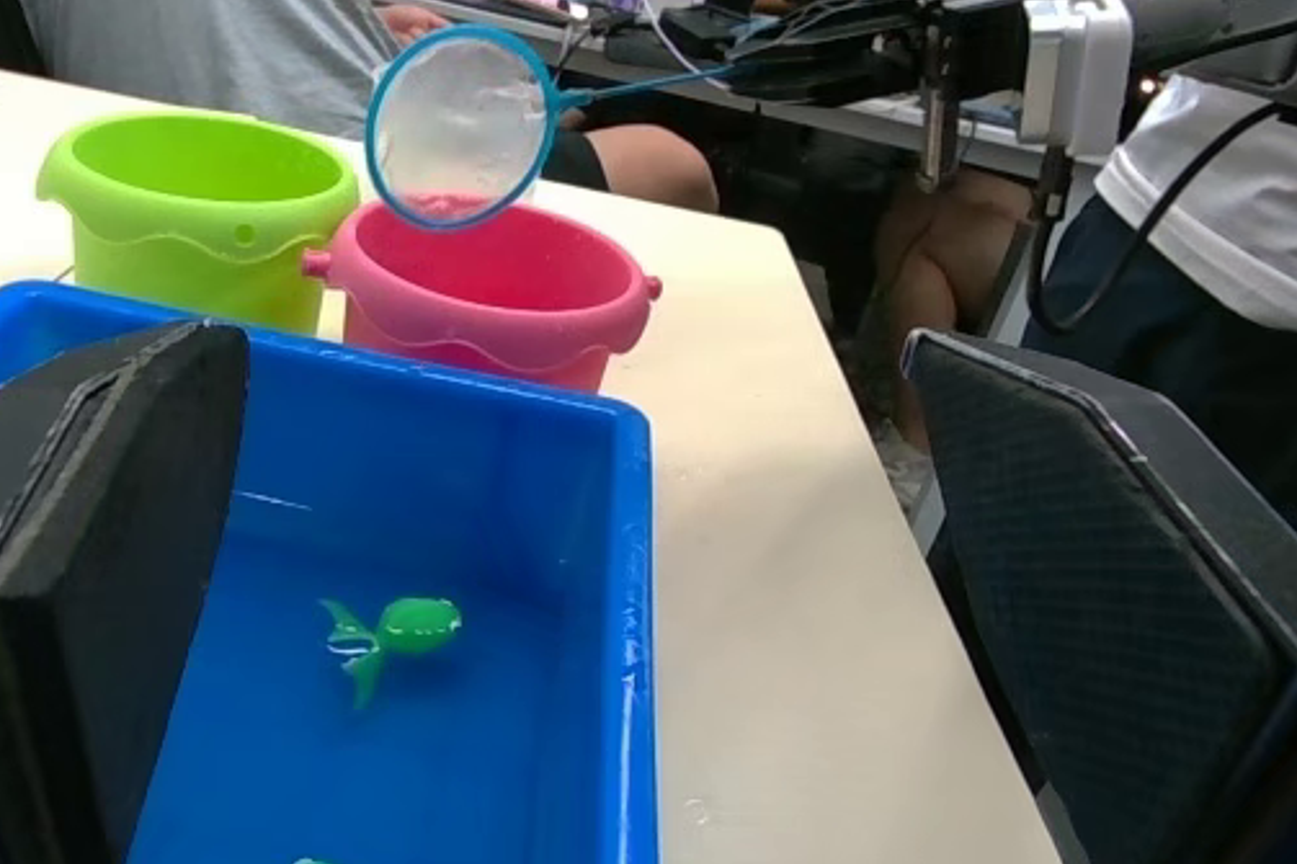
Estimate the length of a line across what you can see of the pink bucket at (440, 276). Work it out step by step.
Actual size ≈ 11.9 cm
Endpoints: (309, 252), (648, 316)
Size in pixels = √((648 − 309)² + (316 − 252)²) = 345 px
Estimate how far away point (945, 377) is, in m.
0.094
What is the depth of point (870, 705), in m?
0.322
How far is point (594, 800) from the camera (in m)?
0.185
